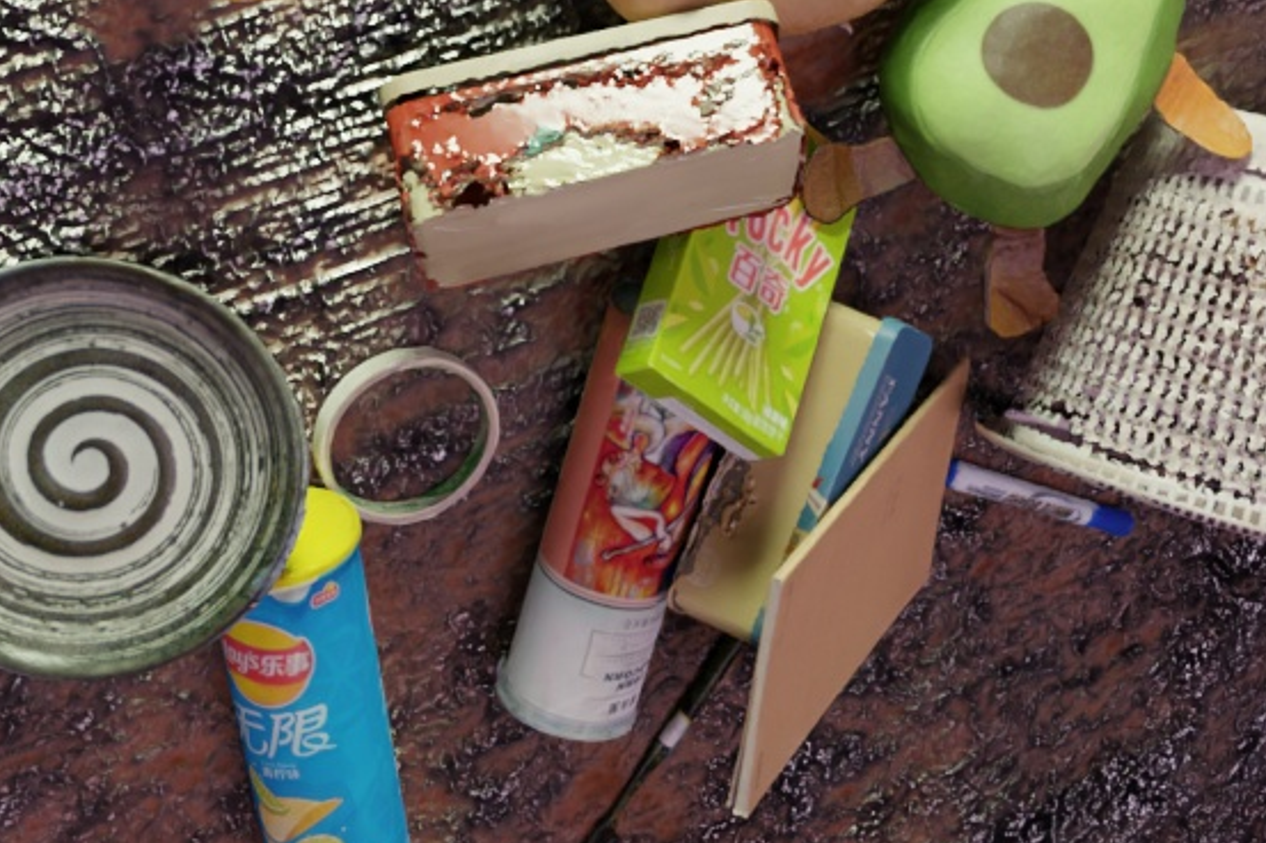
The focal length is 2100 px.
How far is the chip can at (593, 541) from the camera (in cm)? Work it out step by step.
Edges: (628, 288), (503, 707)
Physical size parallel to the image plane ≈ 20.9 cm
Size in pixels = √((628 − 503)² + (707 − 288)²) = 437 px
Depth = focal length × physical size ÷ size in pixels = 2100 × 20.9 ÷ 437 = 100.4 cm
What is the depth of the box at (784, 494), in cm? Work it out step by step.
Edges: (895, 319), (714, 625)
Physical size parallel to the image plane ≈ 17.1 cm
Size in pixels = √((895 − 714)² + (625 − 319)²) = 356 px
Depth = focal length × physical size ÷ size in pixels = 2100 × 17.1 ÷ 356 = 100.9 cm
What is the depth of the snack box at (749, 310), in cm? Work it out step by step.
Edges: (798, 190), (720, 445)
Physical size parallel to the image plane ≈ 12.0 cm
Size in pixels = √((798 − 720)² + (445 − 190)²) = 267 px
Depth = focal length × physical size ÷ size in pixels = 2100 × 12.0 ÷ 267 = 94.4 cm
